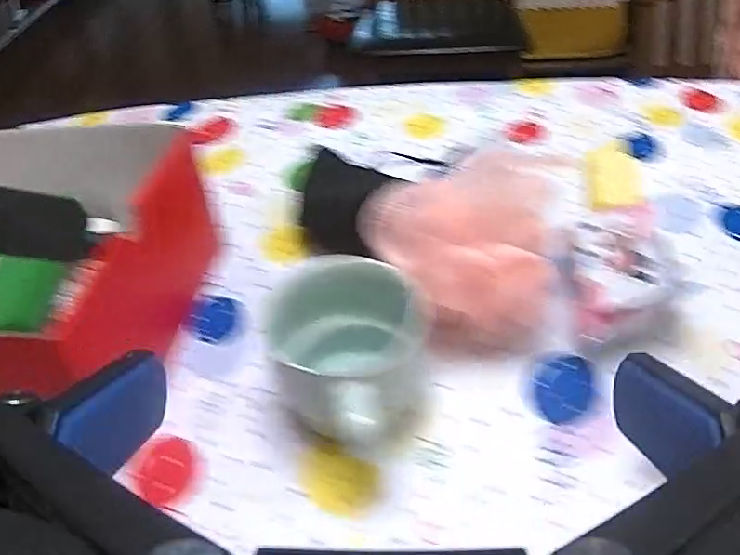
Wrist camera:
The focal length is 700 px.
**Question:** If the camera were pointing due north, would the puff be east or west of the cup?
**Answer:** East

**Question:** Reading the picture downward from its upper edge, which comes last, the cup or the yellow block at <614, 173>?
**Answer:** The cup

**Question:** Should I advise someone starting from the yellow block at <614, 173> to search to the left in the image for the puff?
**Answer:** Yes

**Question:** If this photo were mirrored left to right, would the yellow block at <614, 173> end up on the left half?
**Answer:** Yes

